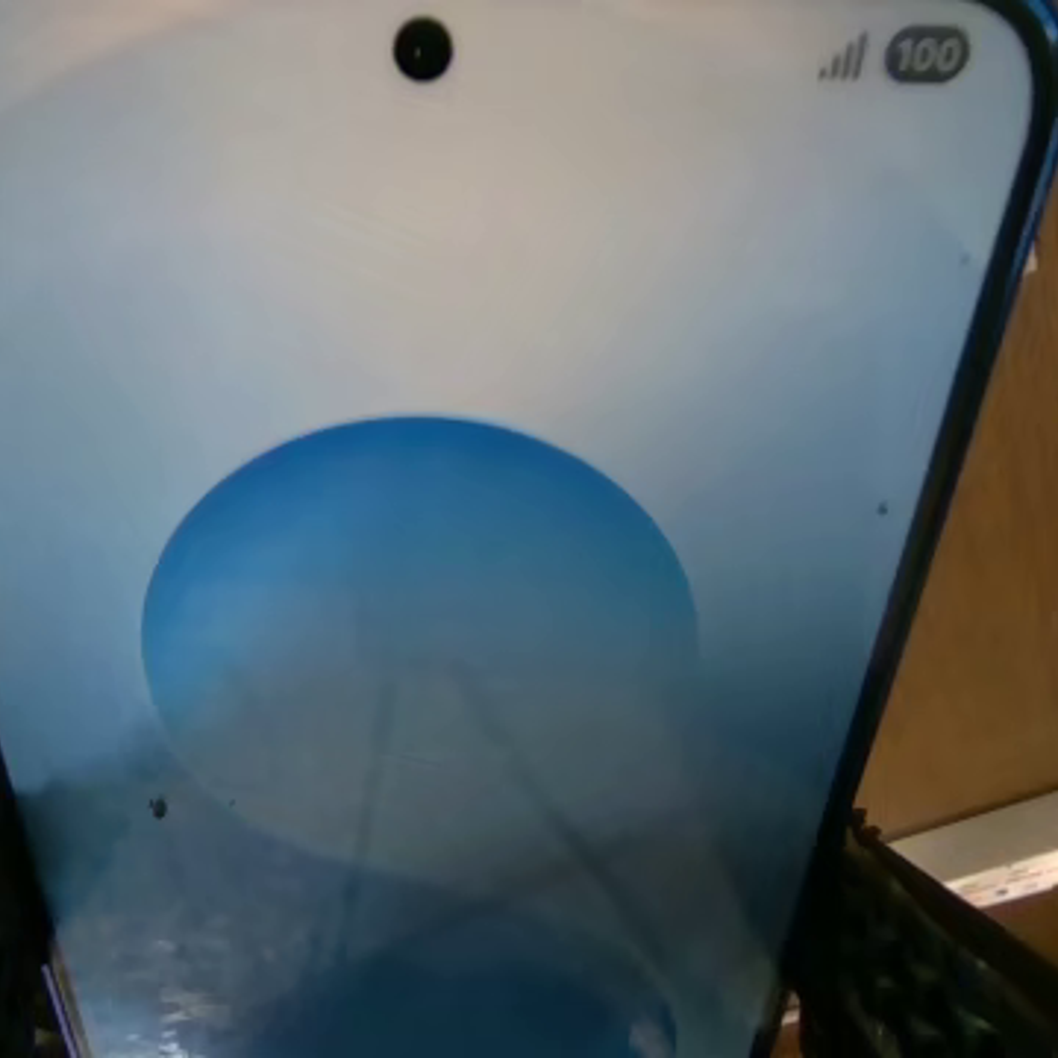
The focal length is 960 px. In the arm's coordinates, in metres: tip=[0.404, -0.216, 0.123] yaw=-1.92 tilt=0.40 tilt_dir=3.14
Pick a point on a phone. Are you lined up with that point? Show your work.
Phone: at (424, 324)
Where the gripper would land: (433, 868)
Offset right in the picture ≈ 0.001 m
Offset up in the picture ≈ 0.057 m
Picture right, in the arm's axes = (cos(yaw), sin(yaw)) = (cos(-1.92), sin(-1.92)) = (-0.342, -0.940)
Picture up, in the arm's axes = (-sin(yaw), cos(yaw)) = (0.940, -0.342)
Move = offset right · picture right + offset up · picture up = 0.001 · (-0.342, -0.940) + 0.057 · (0.940, -0.342) = (0.053, -0.020) m
New position = tip + move = (0.404, -0.216) + (0.053, -0.020) = (0.457, -0.236) m
Distance to move = √(0.053² + (-0.020)²) = 0.057 m
Lined up (within 0.02 m)? 0.057 ≥ 0.02, so no
